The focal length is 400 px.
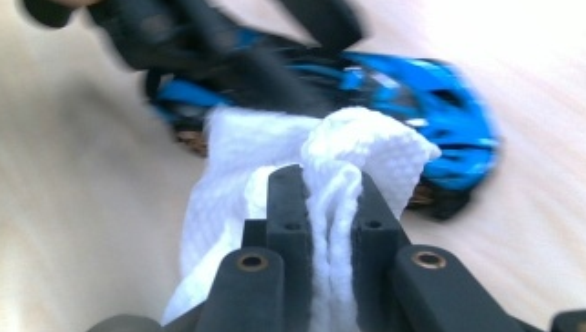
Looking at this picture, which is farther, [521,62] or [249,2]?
[249,2]

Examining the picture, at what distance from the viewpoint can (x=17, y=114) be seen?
0.205m

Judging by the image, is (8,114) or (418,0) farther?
(418,0)

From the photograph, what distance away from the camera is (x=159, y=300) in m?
0.145

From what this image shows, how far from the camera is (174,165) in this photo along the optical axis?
0.594 feet

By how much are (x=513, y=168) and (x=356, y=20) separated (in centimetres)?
9.3

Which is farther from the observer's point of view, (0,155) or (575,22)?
(575,22)

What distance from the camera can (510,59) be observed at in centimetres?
21.4

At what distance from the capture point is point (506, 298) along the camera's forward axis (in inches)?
5.58

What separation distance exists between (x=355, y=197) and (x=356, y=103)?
86 millimetres

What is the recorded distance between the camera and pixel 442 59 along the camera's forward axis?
0.216m

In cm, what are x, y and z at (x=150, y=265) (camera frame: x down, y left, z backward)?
(3.9, 5.6, -15.3)

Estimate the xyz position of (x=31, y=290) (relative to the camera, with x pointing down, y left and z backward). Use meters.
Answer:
(0.048, 0.101, -0.148)

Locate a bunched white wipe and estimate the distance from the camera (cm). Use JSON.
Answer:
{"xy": [333, 166], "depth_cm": 8.7}

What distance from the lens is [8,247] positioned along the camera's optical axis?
0.159 metres

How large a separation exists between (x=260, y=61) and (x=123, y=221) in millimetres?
92

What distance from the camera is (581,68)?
208 mm

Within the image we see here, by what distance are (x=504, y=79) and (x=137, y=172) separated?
7.35 inches
